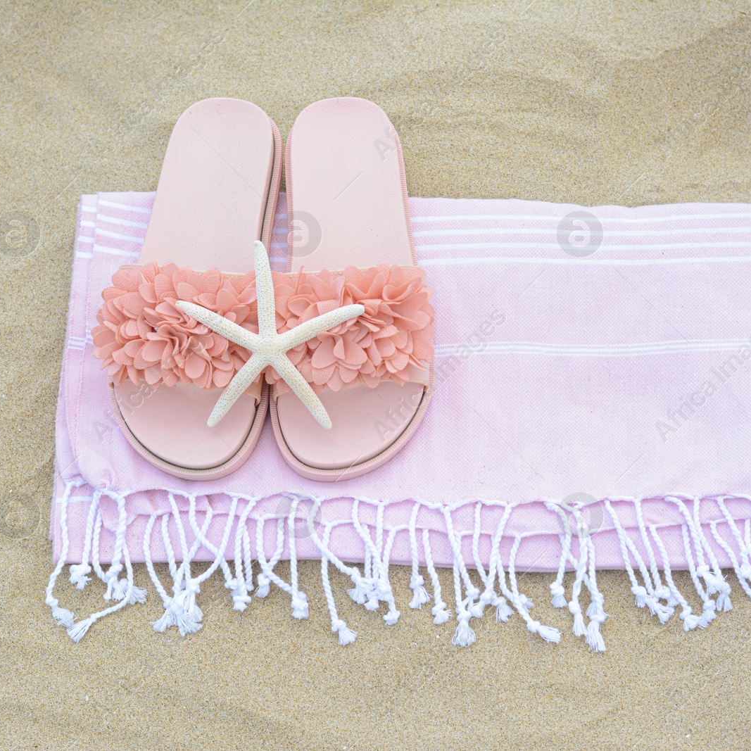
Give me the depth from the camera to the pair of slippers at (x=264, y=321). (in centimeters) 61.5 centimetres
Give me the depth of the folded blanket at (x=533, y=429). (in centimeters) 67.1 centimetres
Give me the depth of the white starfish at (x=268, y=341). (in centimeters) 61.3 centimetres
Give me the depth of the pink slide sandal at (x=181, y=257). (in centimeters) 67.8 centimetres
